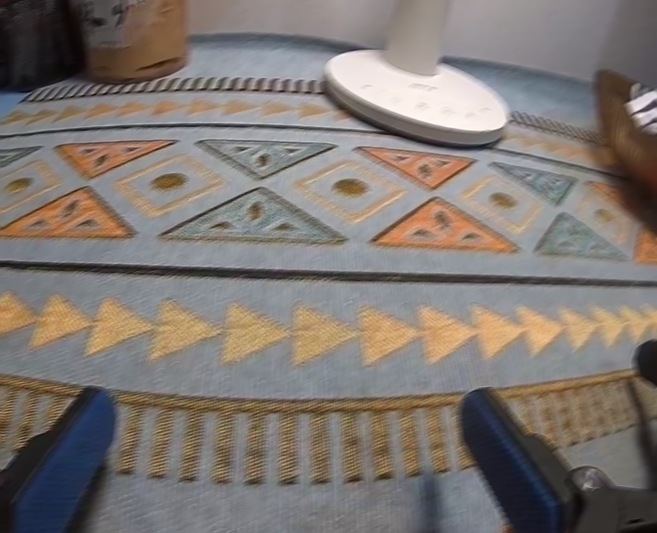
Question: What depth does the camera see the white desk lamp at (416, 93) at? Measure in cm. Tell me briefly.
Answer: About 30.1 centimeters.

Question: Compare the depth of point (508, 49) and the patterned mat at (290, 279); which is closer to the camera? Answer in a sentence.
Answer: It's the patterned mat at (290, 279).

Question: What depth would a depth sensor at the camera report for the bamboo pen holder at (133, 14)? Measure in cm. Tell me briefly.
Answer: Roughly 25.5 centimeters.

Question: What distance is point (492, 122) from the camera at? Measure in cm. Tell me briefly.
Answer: Looks like 29.1 centimeters.

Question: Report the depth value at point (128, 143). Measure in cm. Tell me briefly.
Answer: Depth: 23.5 centimeters.

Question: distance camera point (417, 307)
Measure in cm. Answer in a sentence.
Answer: It's about 17.8 centimeters away.

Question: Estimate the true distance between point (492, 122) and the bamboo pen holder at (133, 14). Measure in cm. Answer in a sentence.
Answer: They're about 29.6 centimeters apart.

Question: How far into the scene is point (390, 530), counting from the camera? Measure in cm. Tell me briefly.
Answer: Maybe 11.2 centimeters.

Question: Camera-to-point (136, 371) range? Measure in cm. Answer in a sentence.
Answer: Its depth is about 13.6 centimeters.

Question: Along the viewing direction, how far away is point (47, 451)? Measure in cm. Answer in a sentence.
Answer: It's about 6.9 centimeters away.

